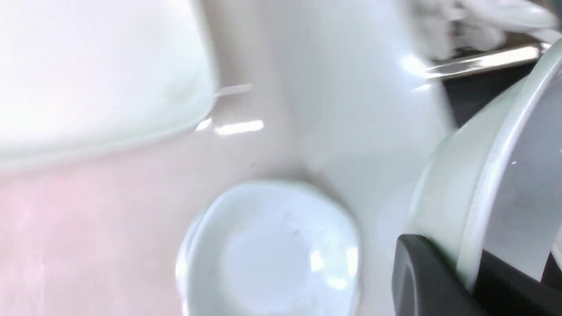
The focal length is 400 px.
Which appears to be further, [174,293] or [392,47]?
[392,47]

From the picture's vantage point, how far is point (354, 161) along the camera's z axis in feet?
1.083

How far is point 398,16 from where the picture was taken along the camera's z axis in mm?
323

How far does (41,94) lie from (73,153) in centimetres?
4.6

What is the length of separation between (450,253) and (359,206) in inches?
9.19

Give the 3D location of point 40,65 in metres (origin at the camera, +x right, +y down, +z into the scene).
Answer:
(-0.160, -0.065, 0.263)

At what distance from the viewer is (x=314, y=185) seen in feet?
1.071

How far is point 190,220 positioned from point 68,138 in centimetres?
9.8

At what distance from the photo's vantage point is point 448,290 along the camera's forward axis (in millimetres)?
85

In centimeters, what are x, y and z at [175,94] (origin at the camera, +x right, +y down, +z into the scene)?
(-7.3, -4.7, 27.2)

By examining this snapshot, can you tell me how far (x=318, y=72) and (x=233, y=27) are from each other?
0.267ft

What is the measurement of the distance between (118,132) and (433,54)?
27.3 cm

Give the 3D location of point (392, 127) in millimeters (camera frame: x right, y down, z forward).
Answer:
(94, -31, 340)

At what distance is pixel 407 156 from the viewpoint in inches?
13.43

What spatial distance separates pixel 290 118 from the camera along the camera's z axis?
1.102 ft

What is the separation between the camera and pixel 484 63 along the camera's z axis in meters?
0.344

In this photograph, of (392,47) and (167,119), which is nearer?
(167,119)

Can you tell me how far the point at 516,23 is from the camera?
329 mm

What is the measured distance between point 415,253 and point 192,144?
0.765 ft

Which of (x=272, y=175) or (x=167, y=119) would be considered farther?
(x=272, y=175)

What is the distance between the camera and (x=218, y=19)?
32.9 cm
